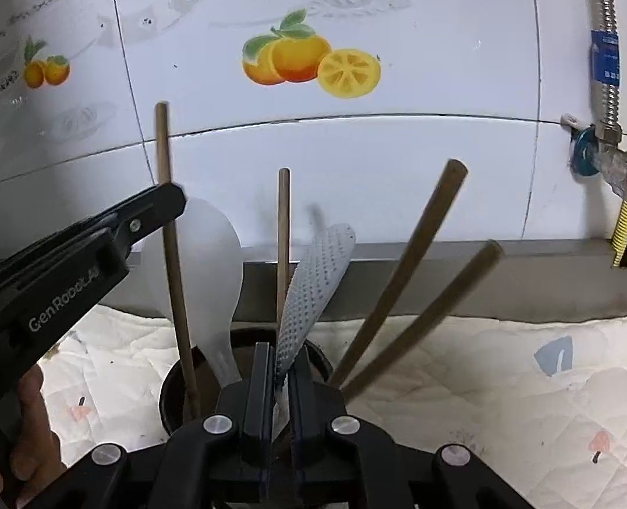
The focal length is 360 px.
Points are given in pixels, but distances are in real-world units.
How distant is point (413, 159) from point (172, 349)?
295mm

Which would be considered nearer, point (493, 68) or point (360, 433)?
point (360, 433)

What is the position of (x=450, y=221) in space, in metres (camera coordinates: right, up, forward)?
(0.118, 0.028, 0.289)

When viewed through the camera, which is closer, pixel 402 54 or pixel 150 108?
pixel 402 54

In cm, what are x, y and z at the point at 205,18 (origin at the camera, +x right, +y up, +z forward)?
(-7.6, 17.7, 21.5)

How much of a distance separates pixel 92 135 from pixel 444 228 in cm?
32.6

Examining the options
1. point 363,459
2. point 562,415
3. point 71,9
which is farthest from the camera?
point 562,415

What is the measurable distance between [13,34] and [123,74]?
0.155 metres

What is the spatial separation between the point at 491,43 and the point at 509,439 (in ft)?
1.016

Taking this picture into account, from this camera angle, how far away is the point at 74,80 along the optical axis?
0.238m

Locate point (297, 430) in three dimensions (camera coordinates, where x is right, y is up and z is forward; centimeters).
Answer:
(-0.3, -4.2, 7.8)

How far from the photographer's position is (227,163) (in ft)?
0.911

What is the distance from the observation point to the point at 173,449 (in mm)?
65

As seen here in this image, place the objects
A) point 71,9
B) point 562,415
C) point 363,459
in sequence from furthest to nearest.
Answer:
point 562,415
point 71,9
point 363,459

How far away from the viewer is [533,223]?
11.08 inches

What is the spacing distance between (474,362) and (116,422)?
338mm

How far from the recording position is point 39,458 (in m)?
0.099

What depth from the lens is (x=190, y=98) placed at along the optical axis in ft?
0.820

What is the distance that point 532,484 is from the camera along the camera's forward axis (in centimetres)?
19.7

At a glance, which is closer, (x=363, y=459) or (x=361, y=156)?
(x=363, y=459)

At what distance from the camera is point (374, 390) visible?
0.302 metres

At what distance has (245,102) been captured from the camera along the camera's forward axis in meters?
0.251

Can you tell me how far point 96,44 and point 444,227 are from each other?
1.109ft
